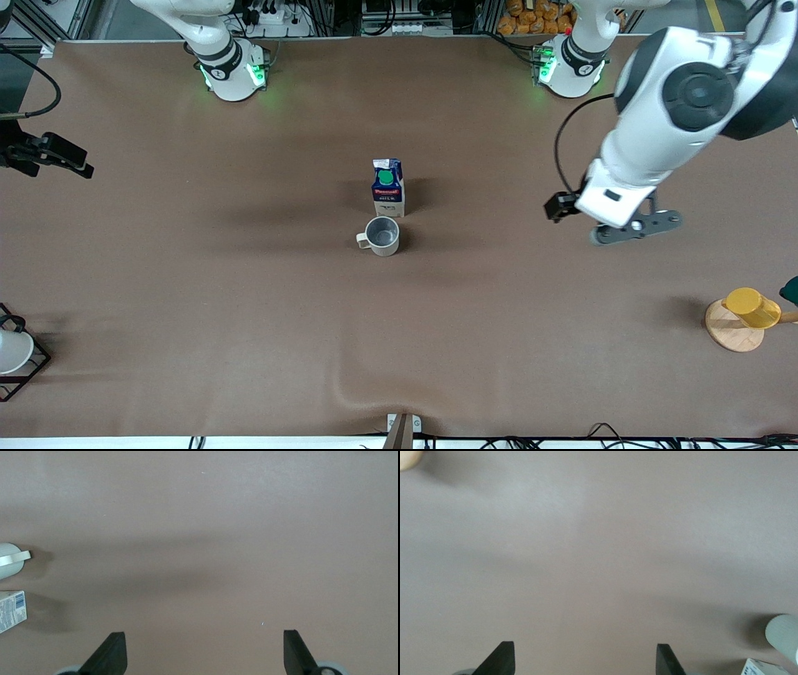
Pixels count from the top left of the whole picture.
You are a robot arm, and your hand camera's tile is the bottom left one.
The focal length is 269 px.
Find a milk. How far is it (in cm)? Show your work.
Location: (10, 609)
Opposite edges: (13, 591), (13, 626)
Size in pixels = 626 − 591 = 35 px
Real size ≈ 7.9 cm
Depth = focal length × real size / size in pixels = 269 × 7.9 / 35 = 60.7 cm
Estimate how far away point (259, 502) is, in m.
0.584
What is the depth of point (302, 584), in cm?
61.0
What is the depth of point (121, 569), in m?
0.614
